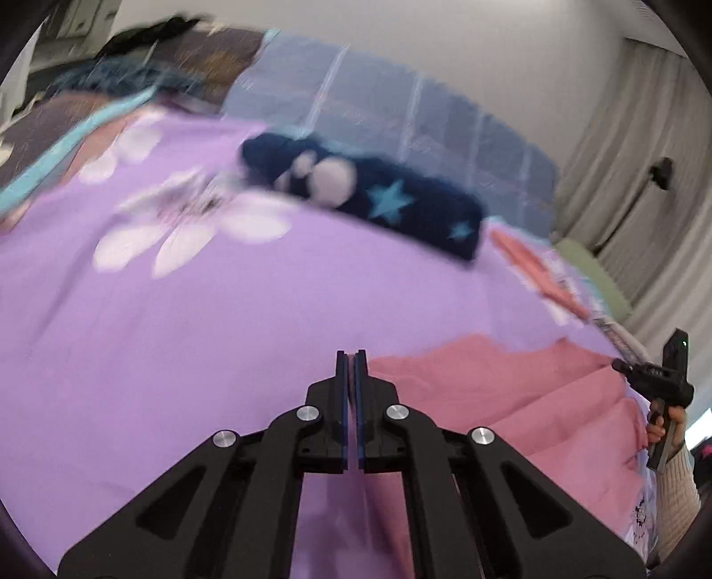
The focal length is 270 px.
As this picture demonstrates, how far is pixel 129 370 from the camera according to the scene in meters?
0.111

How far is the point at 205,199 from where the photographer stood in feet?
0.946

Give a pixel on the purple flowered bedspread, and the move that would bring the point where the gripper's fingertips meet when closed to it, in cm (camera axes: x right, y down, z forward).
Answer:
[267, 312], offset (-5.7, -1.9, 4.6)

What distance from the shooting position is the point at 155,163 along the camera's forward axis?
11.62 inches

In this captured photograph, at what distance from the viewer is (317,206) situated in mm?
353

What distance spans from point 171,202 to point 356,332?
0.870ft

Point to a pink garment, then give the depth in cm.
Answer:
(512,392), 19.6 cm

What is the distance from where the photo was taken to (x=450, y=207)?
0.314 meters

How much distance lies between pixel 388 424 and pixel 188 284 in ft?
0.554

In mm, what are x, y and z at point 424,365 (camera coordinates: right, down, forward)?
(51, 54, 182)

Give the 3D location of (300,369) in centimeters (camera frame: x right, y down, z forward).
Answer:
(-3.1, 4.8, 15.3)

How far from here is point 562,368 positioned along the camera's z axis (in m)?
0.259

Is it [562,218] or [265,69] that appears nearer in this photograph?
[265,69]

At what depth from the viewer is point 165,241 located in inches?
8.10

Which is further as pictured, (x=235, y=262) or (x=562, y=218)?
(x=562, y=218)

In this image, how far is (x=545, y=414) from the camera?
185 mm

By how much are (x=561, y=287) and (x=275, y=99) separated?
919 millimetres

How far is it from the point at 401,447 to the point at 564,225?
1795 mm
